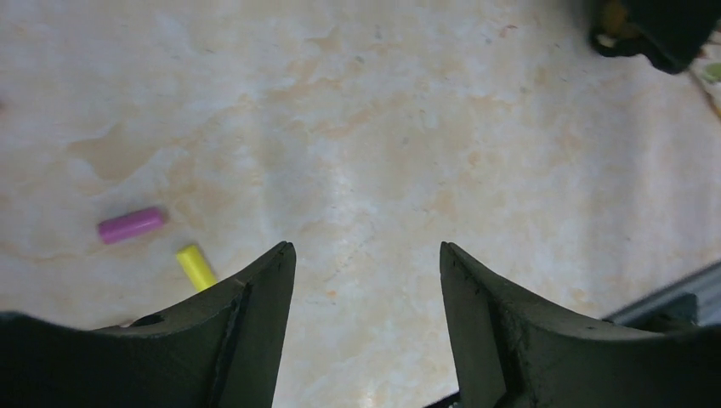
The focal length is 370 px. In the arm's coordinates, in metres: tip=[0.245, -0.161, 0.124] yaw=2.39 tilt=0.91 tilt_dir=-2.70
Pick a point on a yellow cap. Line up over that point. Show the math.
Yellow cap: at (191, 259)
Spot straight below the gripper: (295, 225)
Offset right in the image ≈ -0.064 m
Offset up in the image ≈ -0.016 m
Image right, in the arm's axes = (cos(yaw), sin(yaw)) = (cos(2.39), sin(2.39)) = (-0.731, 0.683)
Image up, in the arm's axes = (-sin(yaw), cos(yaw)) = (-0.683, -0.731)
Move = offset right * image right + offset up * image up = -0.064 * (-0.731, 0.683) + (-0.016) * (-0.683, -0.731) = (0.058, -0.032) m
Target = tip + move = (0.245, -0.161) + (0.058, -0.032) = (0.303, -0.193) m
Length of the move = sqrt(0.058^2 + (-0.032)^2) = 0.066 m
Lined up before moving (within 0.02 m)? 0.066 >= 0.02, so no
